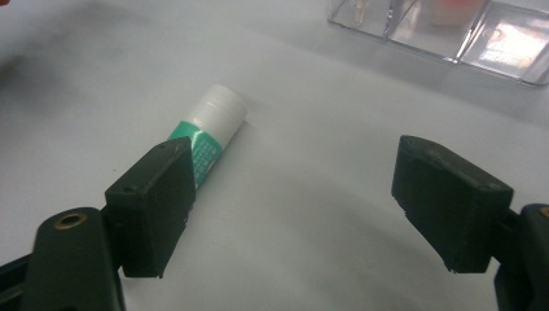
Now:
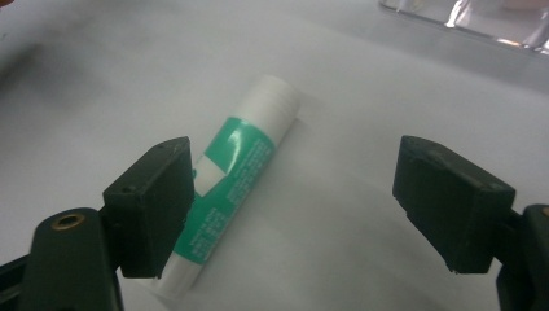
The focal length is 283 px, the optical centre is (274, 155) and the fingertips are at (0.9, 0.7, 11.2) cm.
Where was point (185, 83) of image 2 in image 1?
[151, 91]
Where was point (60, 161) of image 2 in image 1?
[39, 164]
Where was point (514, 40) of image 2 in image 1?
[440, 54]
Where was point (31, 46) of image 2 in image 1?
[15, 57]
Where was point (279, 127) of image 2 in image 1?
[225, 130]
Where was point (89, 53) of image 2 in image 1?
[68, 64]
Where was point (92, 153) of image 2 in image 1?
[68, 156]
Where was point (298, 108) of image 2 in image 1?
[245, 113]
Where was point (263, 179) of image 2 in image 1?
[214, 177]
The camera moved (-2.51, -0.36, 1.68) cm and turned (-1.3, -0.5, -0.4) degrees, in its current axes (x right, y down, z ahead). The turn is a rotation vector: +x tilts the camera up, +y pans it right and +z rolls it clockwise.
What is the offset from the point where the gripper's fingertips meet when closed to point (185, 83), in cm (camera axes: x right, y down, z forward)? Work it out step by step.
Same point in image 1: (151, 91)
Lens distortion: small
Corrected for the turn = (151, 91) rotated by (1.3, 0.5, 0.4) degrees = (154, 84)
Parallax in x = 154 - 185 = -31 px
Pixels from centre = 154 - 274 = -120 px
Depth = (focal length × move right - pixels from centre × move ahead) / parallax = (283 × (-2.51) - (-120) × 1.68) / (-31) = (-710.33 - (-201.6)) / (-31) = -508.73 / (-31) = 16.4 cm
Right of the camera = (x - centre x) × depth / focal length = (185 - 274) × 16.4 / 283 = -5.2 cm
Down from the camera = (y - centre y) × depth / focal length = (83 - 155) × 16.4 / 283 = -4.2 cm
Offset = (right, down, depth) - fingertips = (-5.2, -4.2, 16.4) - (0.9, 0.7, 11.2) = (-6.1, -4.9, 5.2) cm
Would closing now pinch that exact spot? no
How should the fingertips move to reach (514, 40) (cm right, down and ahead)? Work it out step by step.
Same point in image 1: (440, 54)
Lens distortion: small
Corrected for the turn = (440, 54) rotated by (1.3, 0.5, 0.4) degrees = (445, 47)
Parallax in x = 445 - 514 = -69 px
Pixels from centre = 445 - 274 = 171 px
Depth = (focal length × move right - pixels from centre × move ahead) / parallax = (283 × (-2.51) - 171 × 1.68) / (-69) = (-710.33 - 287.28) / (-69) = -997.61 / (-69) = 14.5 cm
Right of the camera ≈ 12.5 cm
Down from the camera ≈ -5.9 cm
Offset = (right, down, depth) - fingertips = (12.5, -5.9, 14.5) - (0.9, 0.7, 11.2) = (11.6, -6.6, 3.3) cm
Would closing now pinch that exact spot? no
